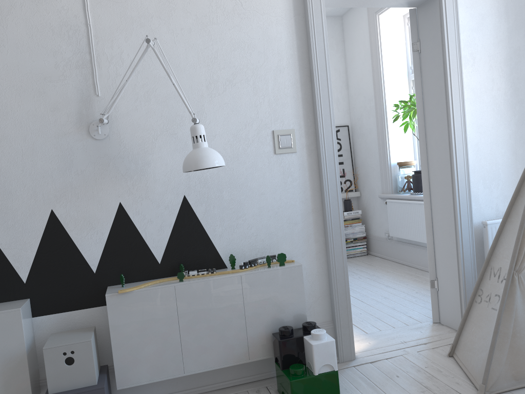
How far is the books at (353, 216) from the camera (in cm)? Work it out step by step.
Opposite edges: (343, 217), (361, 216)
Real size ≈ 21.2 cm
Size in pixels = √((361 − 343)² + (217 − 216)²) = 18 px
Focal length ≈ 450 px
Distance from the camera = focal length × real size / size in pixels = 450 × 21.2 / 18 = 530.0 cm
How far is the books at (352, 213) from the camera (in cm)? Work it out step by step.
Opposite edges: (343, 215), (361, 211)
Real size ≈ 22.1 cm
Size in pixels = √((361 − 343)² + (215 − 211)²) = 18 px
Distance from the camera = focal length × real size / size in pixels = 450 × 22.1 / 18 = 552.5 cm
